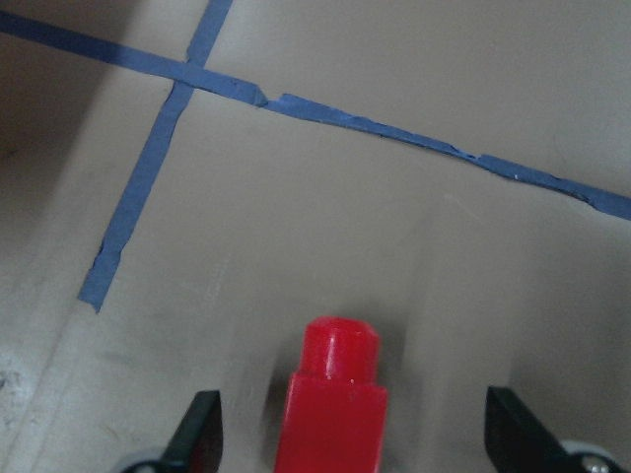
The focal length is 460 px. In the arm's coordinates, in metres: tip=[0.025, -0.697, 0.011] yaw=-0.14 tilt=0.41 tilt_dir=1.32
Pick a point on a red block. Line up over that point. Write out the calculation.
Red block: pixel (331, 434)
Where the gripper would land: (351, 401)
Gap right in the picture: about -0.009 m
Gap up in the picture: about -0.007 m
Picture right, in the arm's axes = (cos(yaw), sin(yaw)) = (cos(-0.14), sin(-0.14)) = (0.990, -0.140)
Picture up, in the arm's axes = (-sin(yaw), cos(yaw)) = (0.140, 0.990)
Move = gap right * picture right + gap up * picture up = -0.009 * (0.990, -0.140) + (-0.007) * (0.140, 0.990) = (-0.010, -0.006) m
Target = tip + move = (0.025, -0.697) + (-0.010, -0.006) = (0.015, -0.703) m
Length of the move = sqrt((-0.010)^2 + (-0.006)^2) = 0.012 m
Lined up before moving (within 0.02 m)? 0.012 < 0.02, so yes
